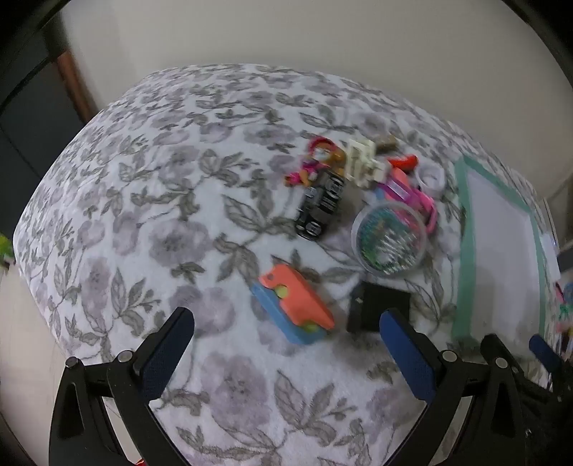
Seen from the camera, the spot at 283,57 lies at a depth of 0.390 metres.
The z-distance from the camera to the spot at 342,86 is 0.360 metres.
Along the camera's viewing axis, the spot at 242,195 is 0.238 metres out.
